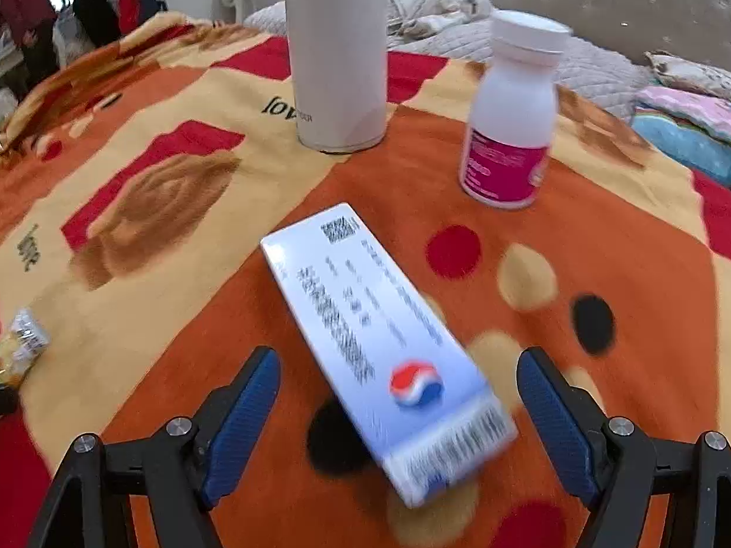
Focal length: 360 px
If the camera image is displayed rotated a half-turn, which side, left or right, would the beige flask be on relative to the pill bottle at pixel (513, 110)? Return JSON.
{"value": "right"}

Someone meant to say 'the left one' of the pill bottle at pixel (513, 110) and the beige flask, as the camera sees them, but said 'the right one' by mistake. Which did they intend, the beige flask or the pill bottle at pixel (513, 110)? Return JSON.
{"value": "the beige flask"}

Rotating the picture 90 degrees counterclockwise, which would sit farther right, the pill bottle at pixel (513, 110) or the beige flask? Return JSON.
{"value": "the pill bottle"}

